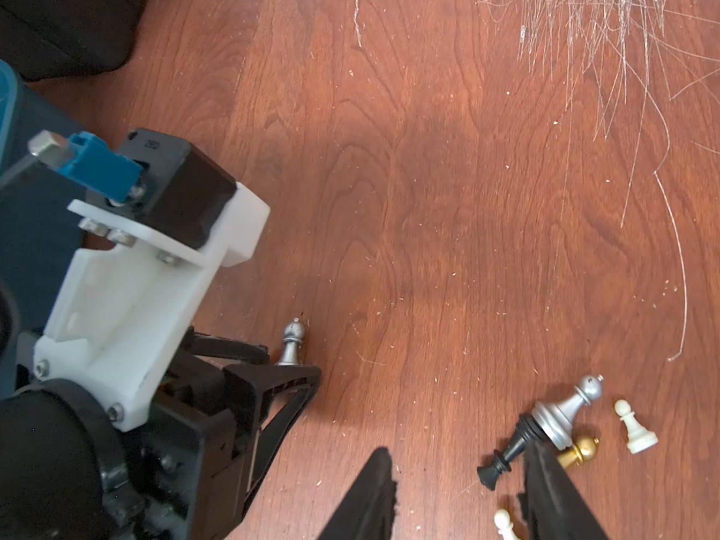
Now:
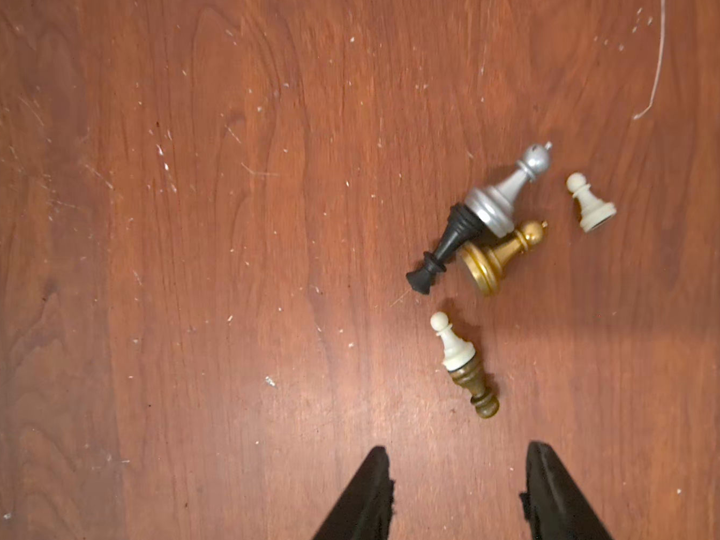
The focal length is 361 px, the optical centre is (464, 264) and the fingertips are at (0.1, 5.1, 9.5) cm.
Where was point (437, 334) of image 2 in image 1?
[500, 531]
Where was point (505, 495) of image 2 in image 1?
out of view
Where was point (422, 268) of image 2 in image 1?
[491, 465]
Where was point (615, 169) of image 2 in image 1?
[655, 400]
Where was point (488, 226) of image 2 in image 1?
[550, 438]
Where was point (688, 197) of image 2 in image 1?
[719, 433]
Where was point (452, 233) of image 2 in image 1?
[519, 438]
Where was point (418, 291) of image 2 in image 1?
[485, 485]
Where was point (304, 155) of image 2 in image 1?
[406, 352]
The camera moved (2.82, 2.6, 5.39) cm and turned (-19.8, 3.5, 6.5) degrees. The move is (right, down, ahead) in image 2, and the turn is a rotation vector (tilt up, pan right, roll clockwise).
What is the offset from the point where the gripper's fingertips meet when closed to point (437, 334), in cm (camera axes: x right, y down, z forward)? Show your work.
In image 1: (500, 531)
Lens distortion: small
Corrected for the turn = (500, 531) rotated by (19.8, -3.5, -6.5) degrees = (492, 368)
Parallax in x = 492 - 437 = 55 px
Pixels from centre = 492 - 464 = 28 px
Depth = (focal length * move right - pixels from centre * move ahead) / parallax = (361 * 2.82 - 28 * 5.39) / 55 = (1018.02 - 150.92) / 55 = 867.1 / 55 = 15.8 cm
Right of the camera ≈ -1.2 cm
Down from the camera ≈ 2.9 cm
Offset = (right, down, depth) - fingertips = (-1.2, 2.9, 15.8) - (0.1, 5.1, 9.5) = (-1.3, -2.2, 6.3) cm
Between the fingers? no
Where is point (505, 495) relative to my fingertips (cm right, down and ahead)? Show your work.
In image 1: out of view, so can't triangulate
Depth ≈ 17.8 cm
Right of the camera ≈ 2.1 cm
Down from the camera ≈ 10.7 cm
Offset = (right, down, depth) - fingertips = (2.1, 10.7, 17.8) - (0.1, 5.1, 9.5) = (2.0, 5.6, 8.3) cm
Between the fingers? no
